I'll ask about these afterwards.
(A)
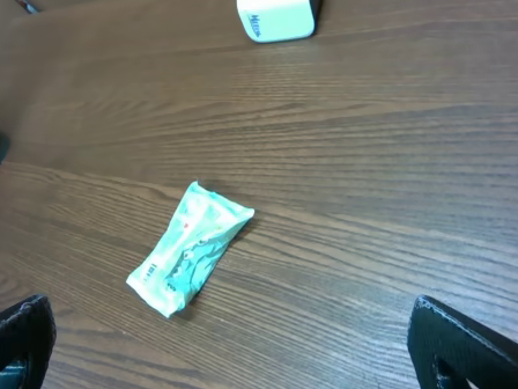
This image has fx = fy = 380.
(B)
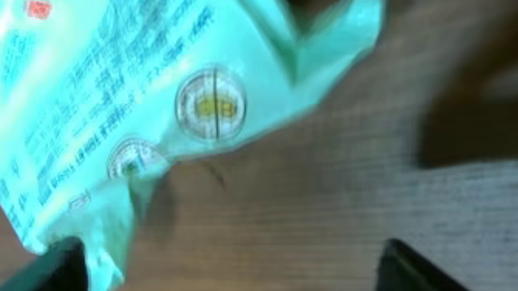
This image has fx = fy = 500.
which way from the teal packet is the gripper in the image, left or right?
right
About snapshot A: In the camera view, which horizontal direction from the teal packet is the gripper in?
right
